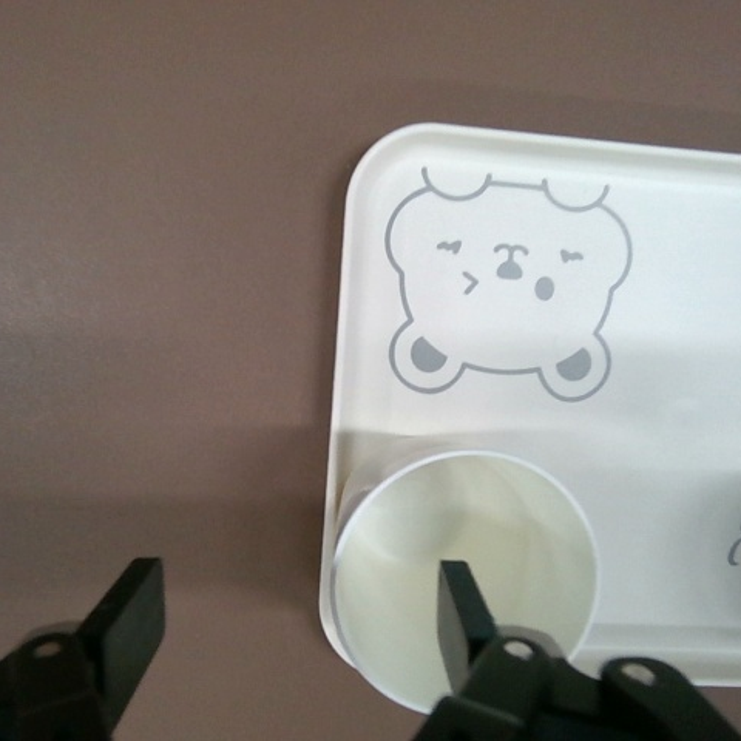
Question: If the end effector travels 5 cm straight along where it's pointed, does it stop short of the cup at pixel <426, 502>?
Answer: Yes

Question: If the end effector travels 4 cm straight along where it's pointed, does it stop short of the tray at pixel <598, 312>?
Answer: Yes

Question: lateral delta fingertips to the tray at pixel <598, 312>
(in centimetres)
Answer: Maybe 11.9 cm right.

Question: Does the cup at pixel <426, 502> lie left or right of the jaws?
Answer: Easy: right.

